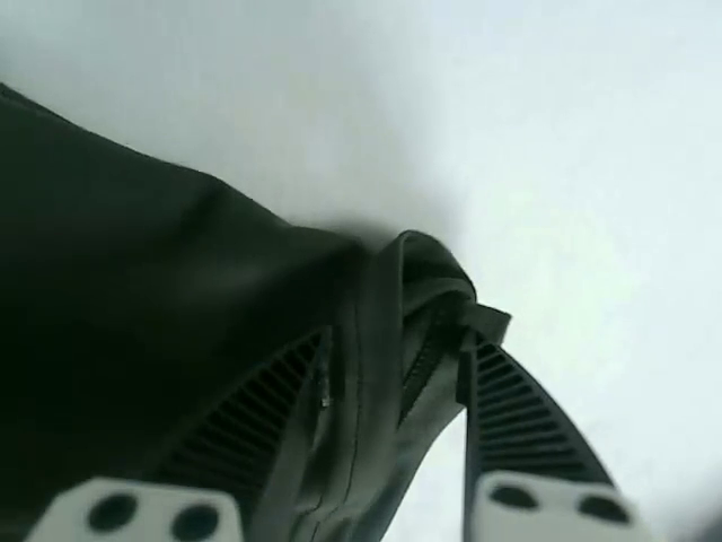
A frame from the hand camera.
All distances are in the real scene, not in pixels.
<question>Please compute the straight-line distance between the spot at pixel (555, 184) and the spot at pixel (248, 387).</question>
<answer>11cm.</answer>
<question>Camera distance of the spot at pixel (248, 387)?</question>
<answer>11cm.</answer>
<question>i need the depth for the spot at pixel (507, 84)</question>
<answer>15cm.</answer>
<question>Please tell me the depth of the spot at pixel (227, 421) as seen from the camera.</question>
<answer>10cm.</answer>
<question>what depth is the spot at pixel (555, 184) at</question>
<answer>16cm.</answer>
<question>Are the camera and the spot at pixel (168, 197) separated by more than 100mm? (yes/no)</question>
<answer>Yes.</answer>
